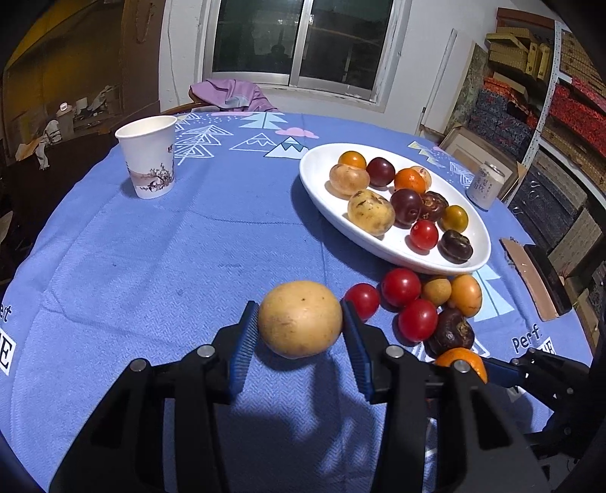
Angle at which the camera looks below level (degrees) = 44
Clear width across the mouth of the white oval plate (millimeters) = 247
